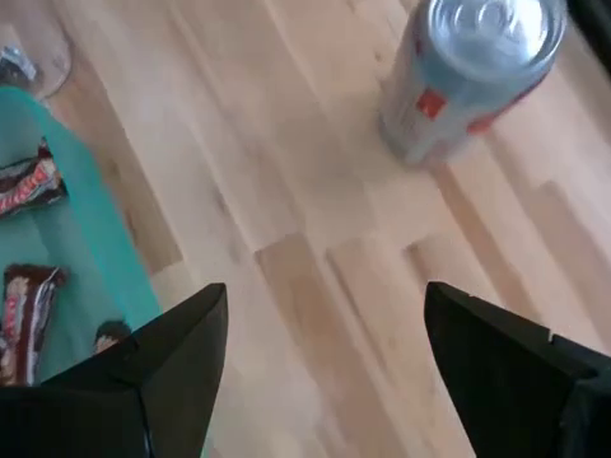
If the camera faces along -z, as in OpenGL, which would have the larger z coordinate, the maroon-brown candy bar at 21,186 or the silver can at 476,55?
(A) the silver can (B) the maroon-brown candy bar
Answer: A
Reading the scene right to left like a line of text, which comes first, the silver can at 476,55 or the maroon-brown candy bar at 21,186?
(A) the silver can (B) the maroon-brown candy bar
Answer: A
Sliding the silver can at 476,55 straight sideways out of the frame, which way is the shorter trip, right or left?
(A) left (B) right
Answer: B
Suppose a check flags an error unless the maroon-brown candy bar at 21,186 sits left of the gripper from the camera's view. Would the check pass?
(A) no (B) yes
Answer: B
